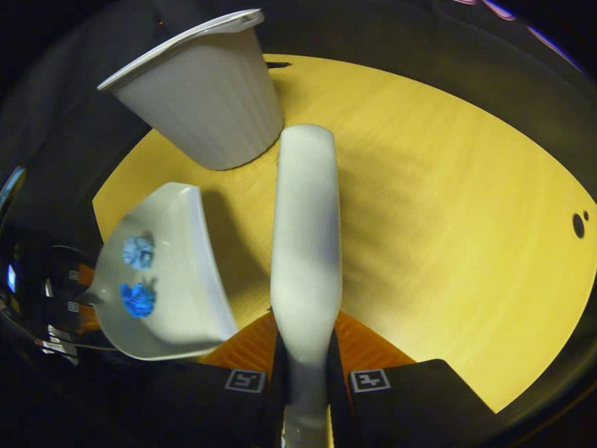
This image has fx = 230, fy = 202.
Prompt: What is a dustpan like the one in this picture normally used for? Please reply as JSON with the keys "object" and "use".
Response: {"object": "dustpan", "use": "collecting swept-up dirt and debris so it can be thrown away"}

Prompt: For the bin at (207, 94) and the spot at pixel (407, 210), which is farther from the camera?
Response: The spot at pixel (407, 210), I'd say.

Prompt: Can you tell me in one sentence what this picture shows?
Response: A gripper holds a pale handle-like object above a yellow wood-look surface, with a white dustpan containing blue crumpled bits and a pale bin nearby.

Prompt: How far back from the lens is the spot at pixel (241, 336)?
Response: Looks like 10.4 centimetres.

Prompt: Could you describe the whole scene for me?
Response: The view looks down on a yellow, wood-look surface with dark surroundings at the edges. A gripper with orange and black fingers holds a long pale object in the middle, while a white scoop with two blue crumpled pieces sits to the left. A pale, tapered bin stands behind the scoop, and much of the right side of the surface is empty.

